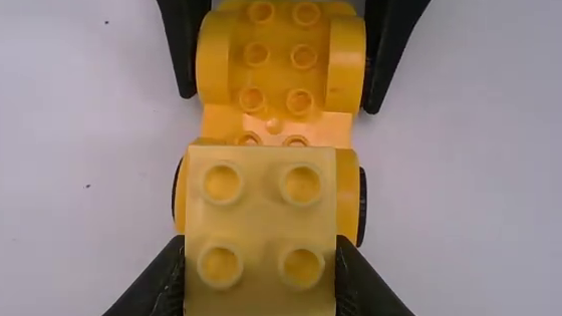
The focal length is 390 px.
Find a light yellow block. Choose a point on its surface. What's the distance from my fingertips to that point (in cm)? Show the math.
Where the fingertips would meet: at (255, 258), depth ≈ 9.5 cm
Light yellow block: at (261, 203), depth ≈ 8.4 cm
Forward = object depth − fingertip depth = 8.4 − 9.5 = -1.1 cm
Right of the fingertips ≈ 0.1 cm
Down from the fingertips ≈ -1.6 cm
Distance = √(forward² + right² + down²) = √((-1.1)² + 0.1² + (-1.6)²) = 1.9 cm
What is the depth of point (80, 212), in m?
0.15
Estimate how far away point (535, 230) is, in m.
0.14
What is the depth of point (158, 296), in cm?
6.5
